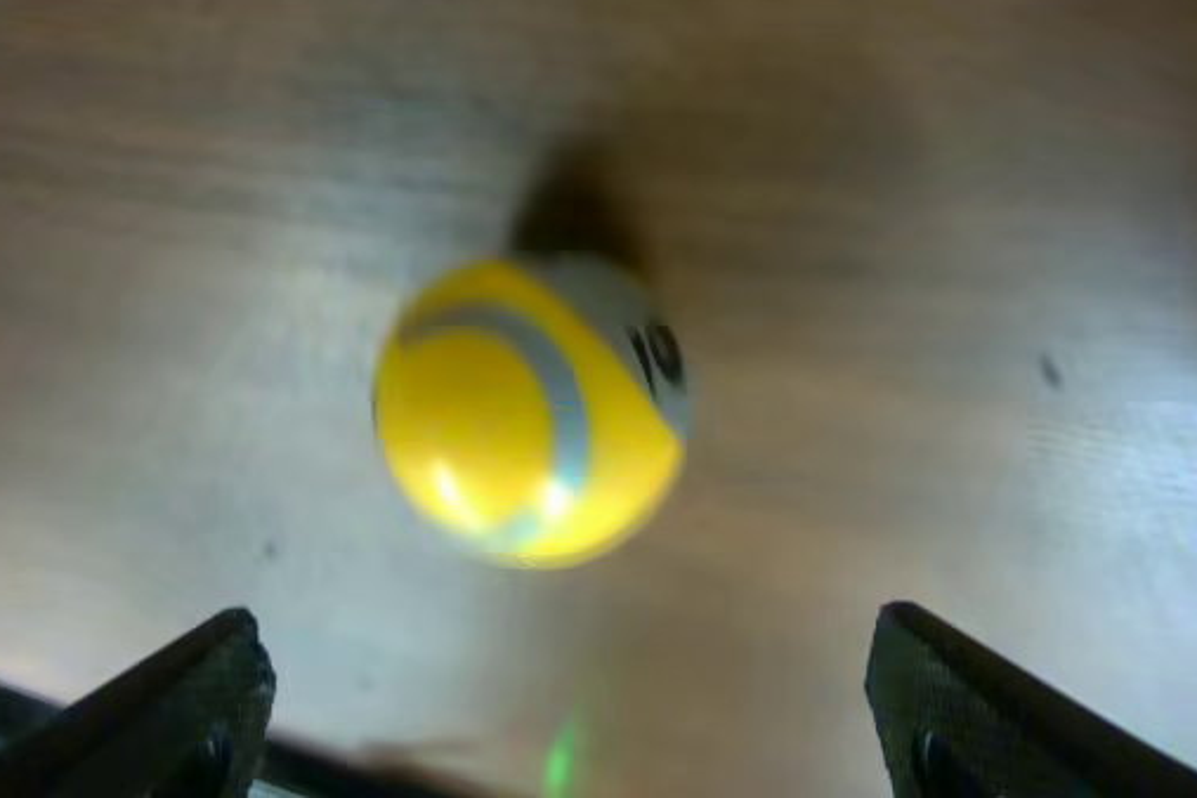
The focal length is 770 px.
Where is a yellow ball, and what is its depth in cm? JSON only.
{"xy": [530, 376], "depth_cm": 11.9}
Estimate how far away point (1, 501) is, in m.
0.327
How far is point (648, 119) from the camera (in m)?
0.138
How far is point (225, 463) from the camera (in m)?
0.251
